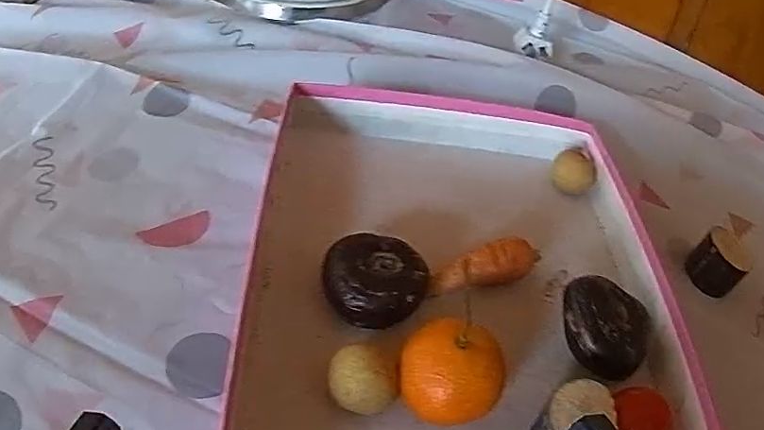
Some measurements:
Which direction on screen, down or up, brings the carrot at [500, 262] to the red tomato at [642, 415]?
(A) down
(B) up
A
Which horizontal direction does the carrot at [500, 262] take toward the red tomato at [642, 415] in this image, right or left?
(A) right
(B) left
A
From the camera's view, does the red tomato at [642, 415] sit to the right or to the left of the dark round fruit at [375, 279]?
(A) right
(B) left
A
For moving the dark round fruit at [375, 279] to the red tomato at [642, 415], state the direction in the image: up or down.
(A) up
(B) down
B
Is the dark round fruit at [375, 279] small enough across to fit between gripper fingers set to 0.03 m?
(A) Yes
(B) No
B
